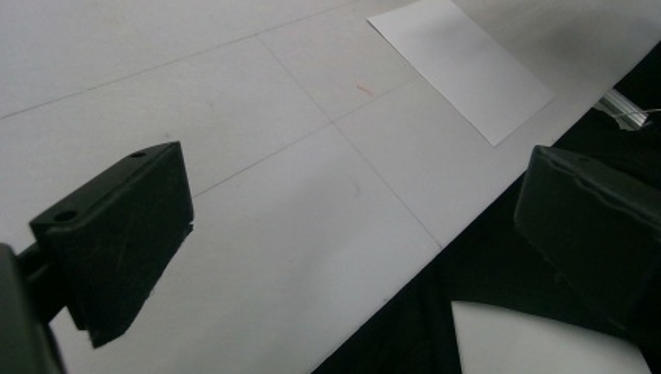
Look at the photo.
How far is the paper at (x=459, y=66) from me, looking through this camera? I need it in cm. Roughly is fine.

approx. 29 cm

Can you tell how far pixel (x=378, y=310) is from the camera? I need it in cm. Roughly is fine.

approx. 18 cm

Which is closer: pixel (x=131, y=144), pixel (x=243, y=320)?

pixel (x=243, y=320)

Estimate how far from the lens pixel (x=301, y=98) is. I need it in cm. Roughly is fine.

approx. 23 cm

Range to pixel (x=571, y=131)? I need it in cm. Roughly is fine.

approx. 31 cm

